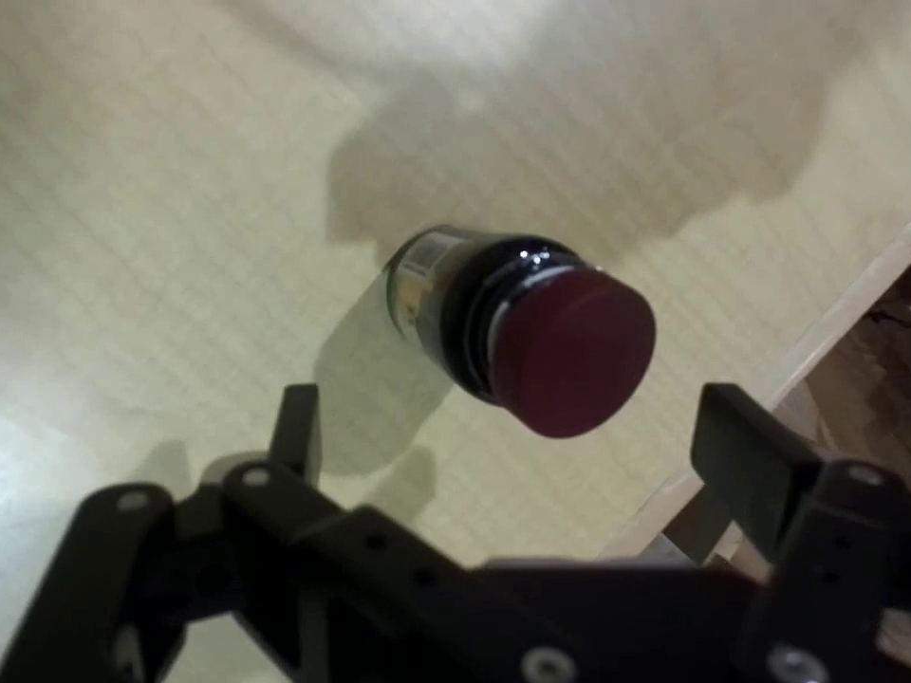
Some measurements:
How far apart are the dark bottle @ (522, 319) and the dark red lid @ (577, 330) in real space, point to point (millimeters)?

12 mm

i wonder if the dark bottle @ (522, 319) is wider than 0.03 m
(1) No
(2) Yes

(2)

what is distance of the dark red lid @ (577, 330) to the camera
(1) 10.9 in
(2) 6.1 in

(2)

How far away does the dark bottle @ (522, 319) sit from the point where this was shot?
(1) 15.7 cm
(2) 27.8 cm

(1)

